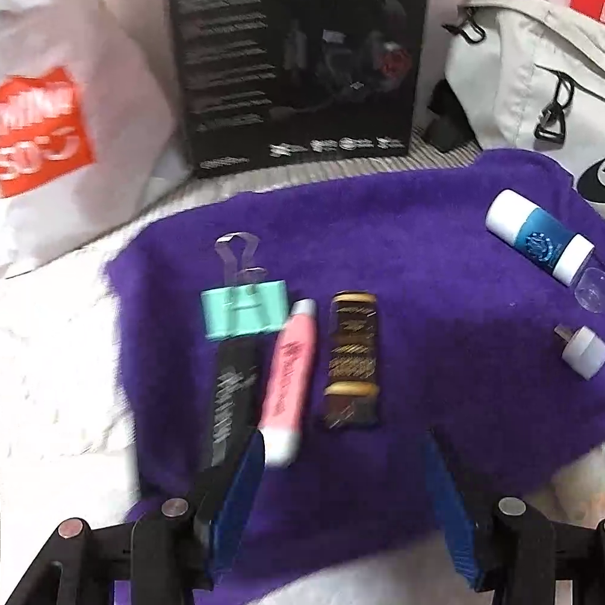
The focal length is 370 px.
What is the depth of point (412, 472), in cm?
15.3
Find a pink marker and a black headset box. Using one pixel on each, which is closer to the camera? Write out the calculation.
Pink marker: at (280, 427), depth ≈ 15.3 cm
Black headset box: at (296, 27), depth ≈ 20.9 cm
Compare the depths: 15.3 < 20.9
Closer: pink marker
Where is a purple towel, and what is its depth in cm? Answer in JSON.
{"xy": [470, 348], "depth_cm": 19.3}
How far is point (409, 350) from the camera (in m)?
0.191
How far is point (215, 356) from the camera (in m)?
0.187
